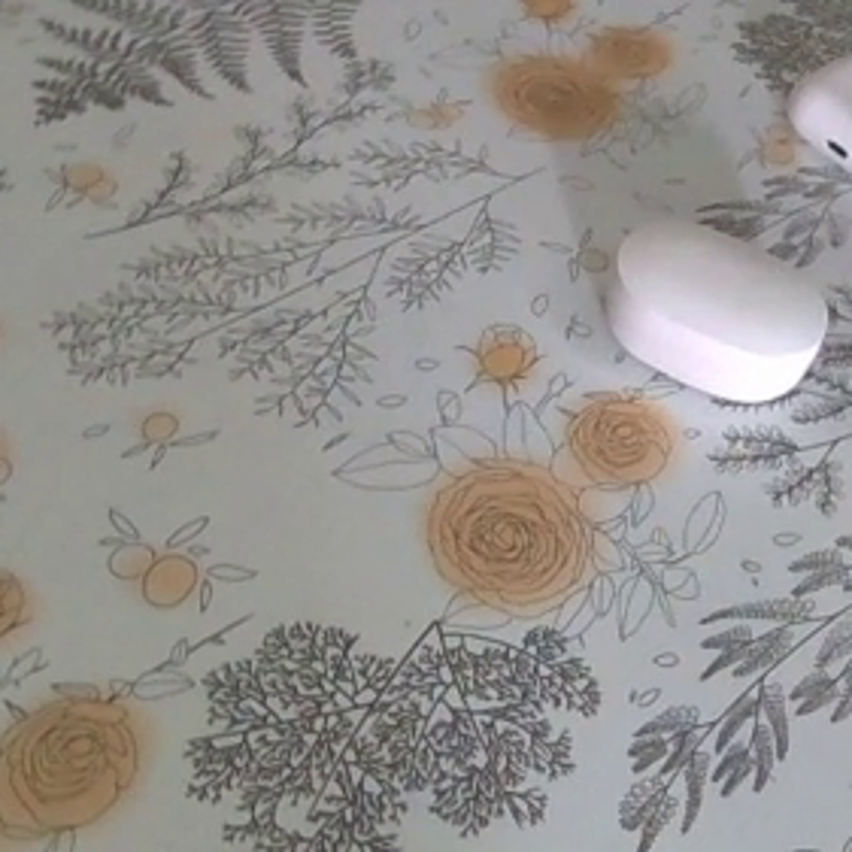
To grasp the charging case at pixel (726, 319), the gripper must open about 5.6cm.
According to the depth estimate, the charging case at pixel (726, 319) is 30.7cm from the camera.
